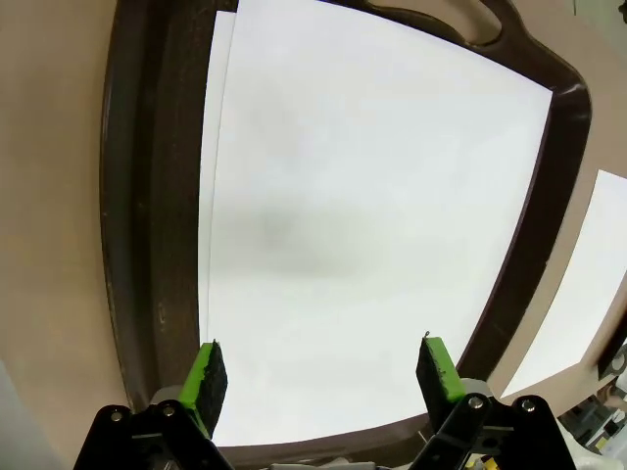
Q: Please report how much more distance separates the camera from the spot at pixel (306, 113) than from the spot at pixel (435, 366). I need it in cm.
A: Roughly 4.8cm
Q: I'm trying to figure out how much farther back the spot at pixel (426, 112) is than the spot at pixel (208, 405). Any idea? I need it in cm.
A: Roughly 7.0cm
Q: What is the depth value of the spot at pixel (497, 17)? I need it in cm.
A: Roughly 15.1cm
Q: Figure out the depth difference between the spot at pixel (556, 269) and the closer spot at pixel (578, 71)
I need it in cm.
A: Roughly 9.7cm
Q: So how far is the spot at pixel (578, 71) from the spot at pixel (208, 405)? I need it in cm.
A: Roughly 33.2cm
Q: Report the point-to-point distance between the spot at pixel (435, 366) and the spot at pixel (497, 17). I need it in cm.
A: Roughly 18.7cm
